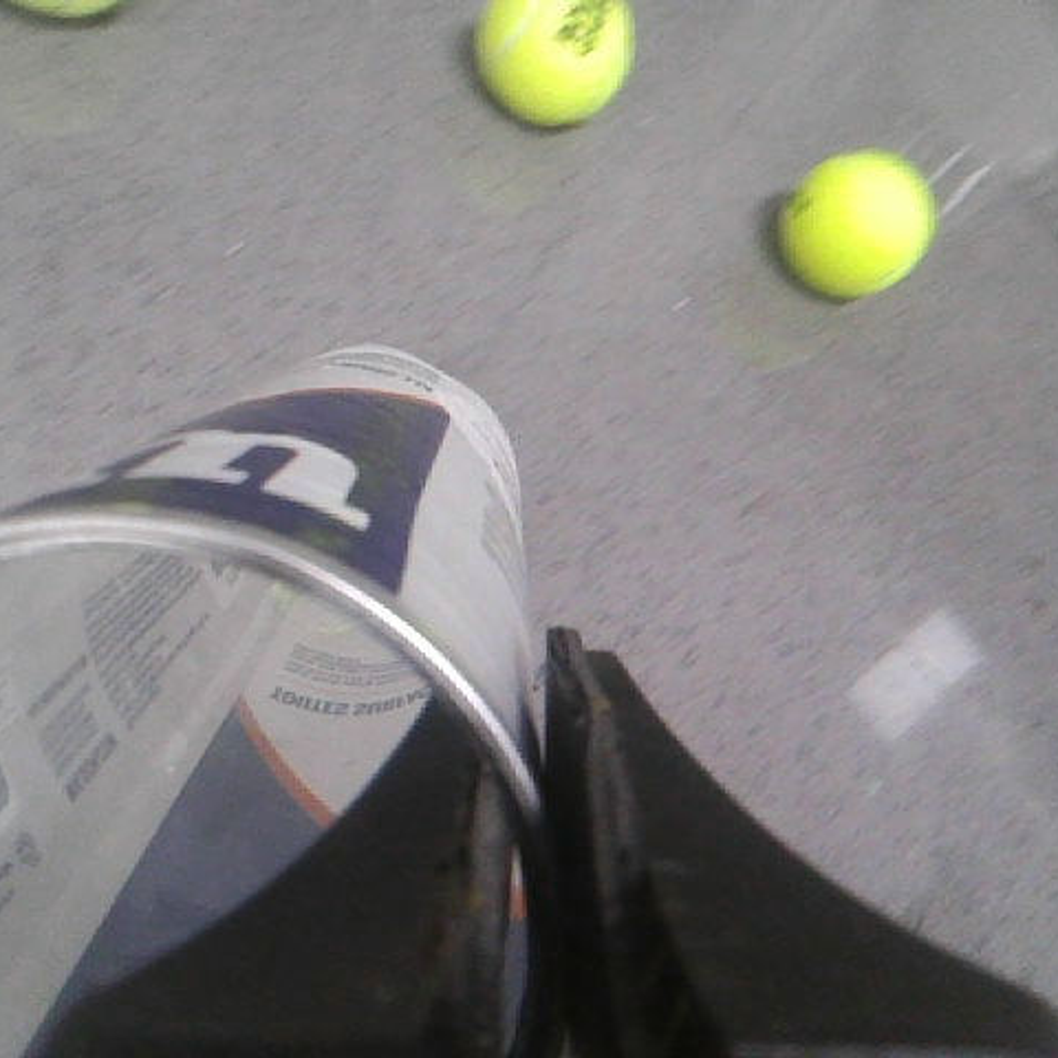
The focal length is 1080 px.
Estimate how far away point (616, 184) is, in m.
0.484
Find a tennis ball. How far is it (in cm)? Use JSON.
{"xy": [554, 56], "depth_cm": 45.1}
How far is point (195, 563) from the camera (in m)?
0.173
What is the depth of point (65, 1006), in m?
0.130
